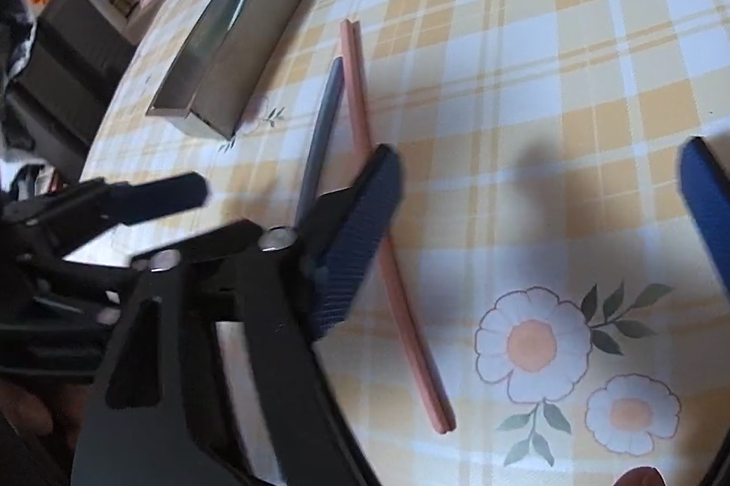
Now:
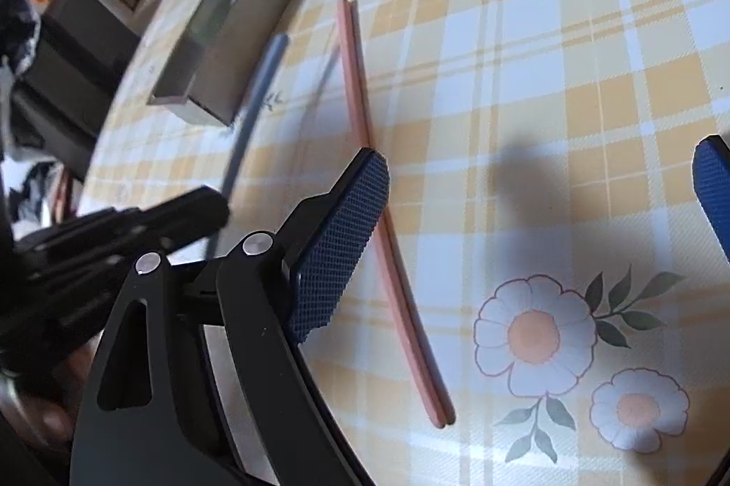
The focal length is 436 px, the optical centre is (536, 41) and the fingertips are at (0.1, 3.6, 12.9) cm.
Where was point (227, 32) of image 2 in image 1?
[229, 47]
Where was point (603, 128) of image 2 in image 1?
[598, 149]
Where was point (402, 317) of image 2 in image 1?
[406, 328]
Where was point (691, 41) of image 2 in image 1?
[682, 68]
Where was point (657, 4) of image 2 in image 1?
[651, 33]
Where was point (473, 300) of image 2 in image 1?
[474, 311]
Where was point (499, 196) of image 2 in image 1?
[499, 212]
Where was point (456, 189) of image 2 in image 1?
[458, 206]
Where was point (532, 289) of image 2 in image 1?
[530, 300]
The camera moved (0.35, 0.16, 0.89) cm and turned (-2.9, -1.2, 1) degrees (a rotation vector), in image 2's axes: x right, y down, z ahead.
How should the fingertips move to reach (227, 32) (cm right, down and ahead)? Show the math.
Match in image 1: (229, 47)
Lens distortion: too large to triangulate
Depth by eye ≈ 23.3 cm
Right of the camera ≈ -20.3 cm
Down from the camera ≈ -0.6 cm
Offset = (right, down, depth) - fingertips = (-20.3, -0.6, 23.3) - (0.1, 3.6, 12.9) = (-20.4, -4.2, 10.4) cm
Between the fingers? no
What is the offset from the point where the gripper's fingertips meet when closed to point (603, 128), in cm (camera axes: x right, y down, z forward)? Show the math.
Match in image 1: (598, 149)
Lens distortion: small
Without the rotation = (598, 149) rotated by (2.9, 1.2, -1) degrees = (608, 125)
Parallax in x = 608 - 603 = 5 px, too small to triangulate
Depth by eye ≈ 13.9 cm
Right of the camera = (x - centre x) · depth / focal length = (603 - 536) · 13.9 / 436 = 2.1 cm
Down from the camera = (y - centre y) · depth / focal length = (128 - 41) · 13.9 / 436 = 2.8 cm
Offset = (right, down, depth) - fingertips = (2.1, 2.8, 13.9) - (0.1, 3.6, 12.9) = (2.0, -0.8, 1.0) cm
Between the fingers? maybe
